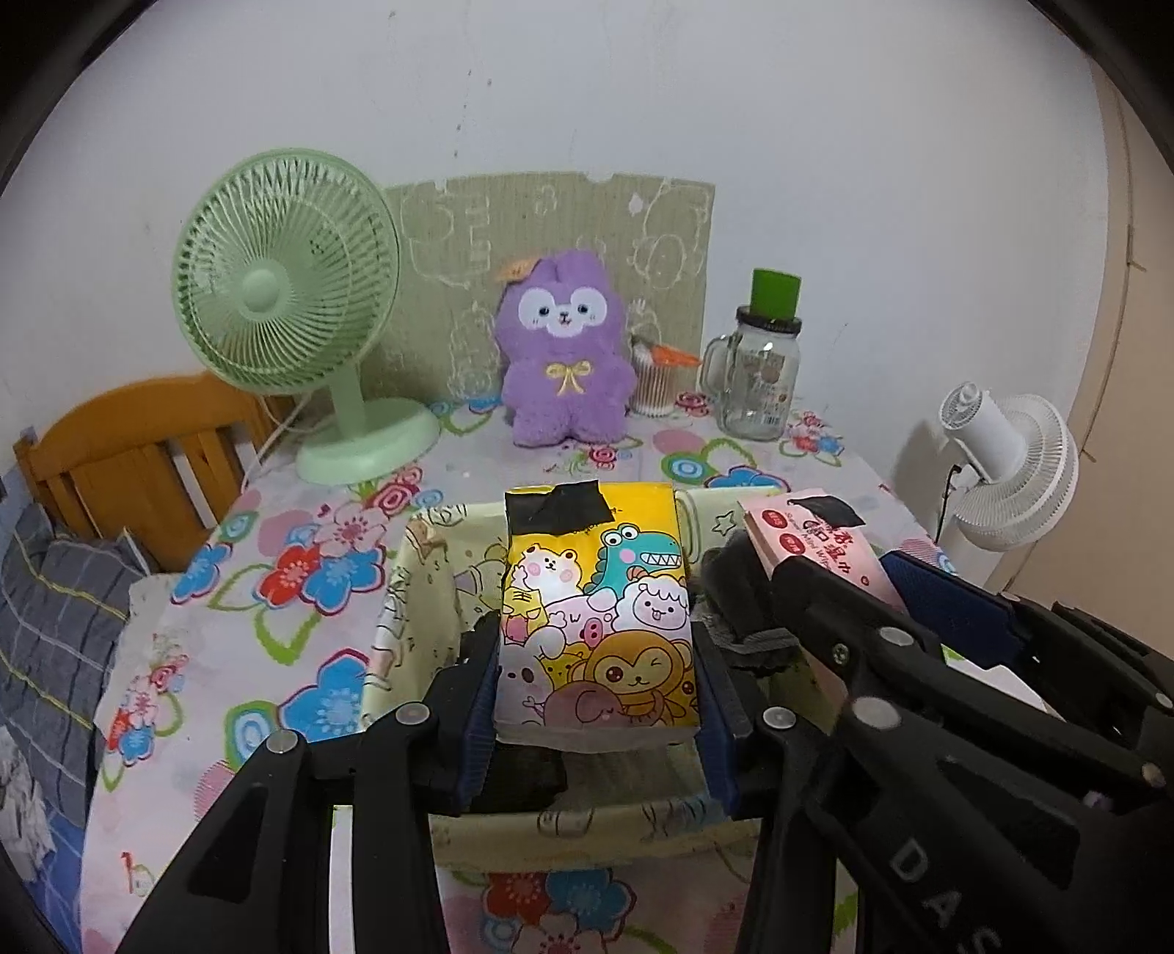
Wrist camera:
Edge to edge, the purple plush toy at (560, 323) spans 4.8in.
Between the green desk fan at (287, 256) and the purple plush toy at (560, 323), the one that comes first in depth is the green desk fan.
